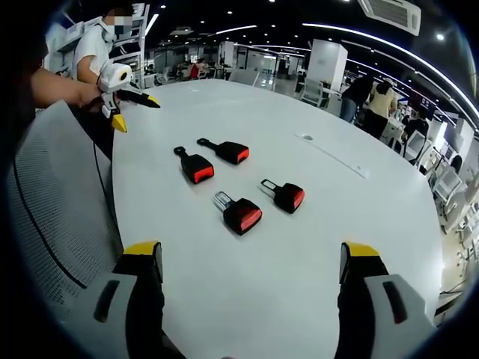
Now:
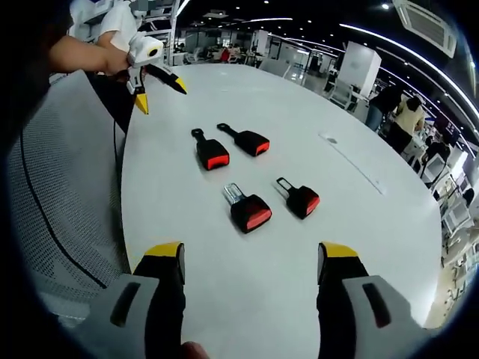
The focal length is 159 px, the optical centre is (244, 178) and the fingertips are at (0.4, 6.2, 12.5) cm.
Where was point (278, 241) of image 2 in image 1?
[273, 237]
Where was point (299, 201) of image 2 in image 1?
[285, 198]
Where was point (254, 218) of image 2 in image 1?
[246, 219]
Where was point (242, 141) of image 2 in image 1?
[223, 152]
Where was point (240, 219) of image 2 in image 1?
[233, 223]
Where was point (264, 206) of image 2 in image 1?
[254, 206]
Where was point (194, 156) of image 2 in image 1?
[180, 173]
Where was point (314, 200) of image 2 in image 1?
[299, 194]
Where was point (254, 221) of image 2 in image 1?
[247, 221]
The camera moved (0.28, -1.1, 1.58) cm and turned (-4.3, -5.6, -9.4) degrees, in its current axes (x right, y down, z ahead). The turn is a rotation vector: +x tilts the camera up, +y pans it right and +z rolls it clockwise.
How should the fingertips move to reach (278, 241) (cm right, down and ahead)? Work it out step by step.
In image 1: (273, 237)
Lens distortion: small
Corrected for the turn = (273, 237) rotated by (4.3, 5.6, 9.4) degrees = (279, 230)
Disparity in y = 230 − 241 = -11 px
Pixels from centre = 230 − 178 = 52 px
Depth = (focal length × move down − pixels from centre × move ahead) ÷ disparity = (159 × (-1.1) − 52 × 1.58) ÷ (-11) = (-174.9 − 82.16) ÷ (-11) = -257.06 ÷ (-11) = 23.4 cm
Right of the camera ≈ 5.4 cm
Down from the camera ≈ 10.0 cm
From the fingertips = (right, down, depth) − fingertips = (5.4, 10.0, 23.4) − (0.4, 6.2, 12.5) = (5.0, 3.8, 10.9) cm
Would the fingertips close on that exact spot? no
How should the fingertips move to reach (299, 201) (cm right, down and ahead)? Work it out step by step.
In image 1: (285, 198)
Lens distortion: small
Corrected for the turn = (285, 198) rotated by (4.3, 5.6, 9.4) degrees = (299, 194)
Disparity in y = 194 − 201 = -7 px, too small to triangulate
Estimated depth ≈ 25.9 cm
Right of the camera ≈ 9.3 cm
Down from the camera ≈ 4.0 cm
From the fingertips = (right, down, depth) − fingertips = (9.3, 4.0, 25.9) − (0.4, 6.2, 12.5) = (8.9, -2.2, 13.4) cm
Would the fingertips close on that exact spot? no
